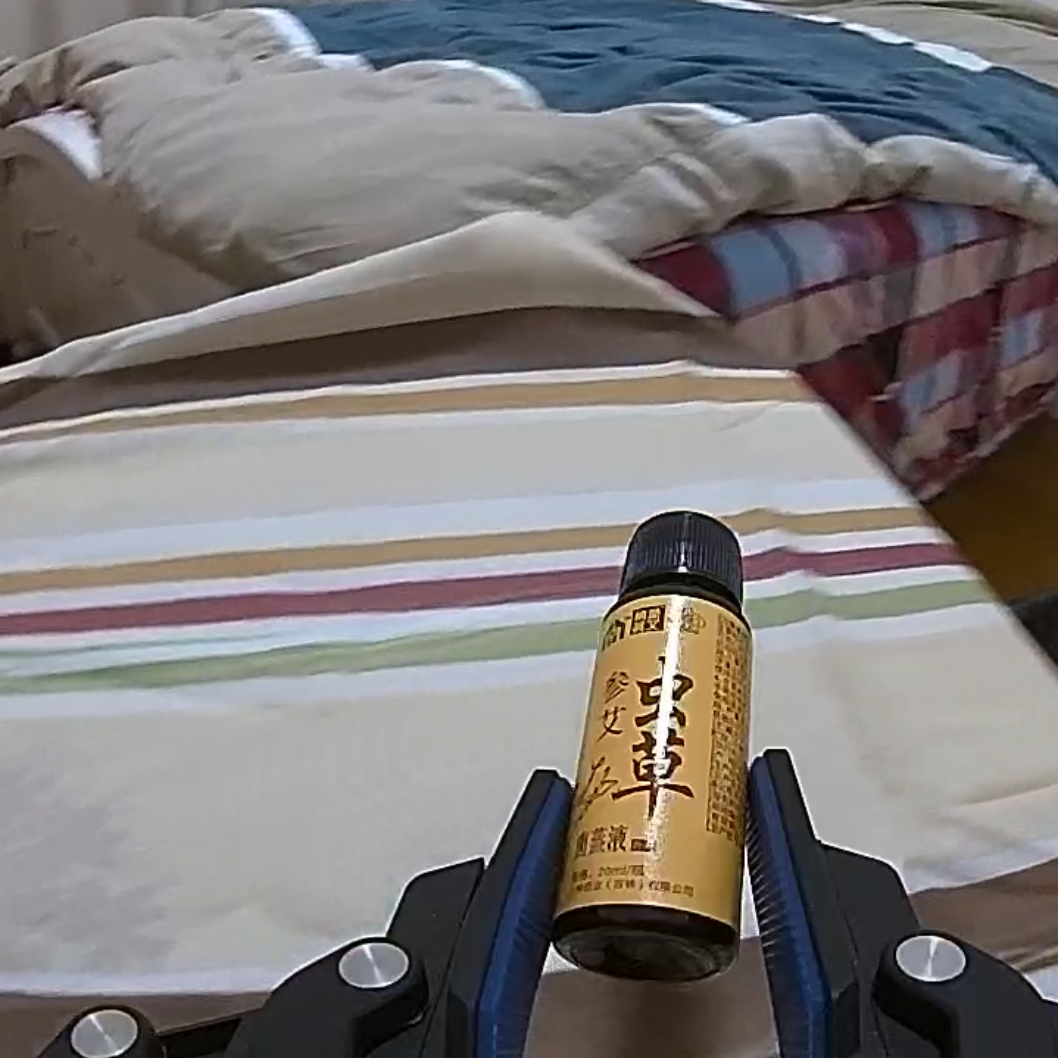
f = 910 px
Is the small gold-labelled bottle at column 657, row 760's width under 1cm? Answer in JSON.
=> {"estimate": false}
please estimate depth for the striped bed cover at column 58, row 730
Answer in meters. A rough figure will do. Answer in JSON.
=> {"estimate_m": 0.20}
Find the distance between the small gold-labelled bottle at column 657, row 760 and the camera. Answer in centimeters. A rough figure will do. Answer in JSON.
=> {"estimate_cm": 11}
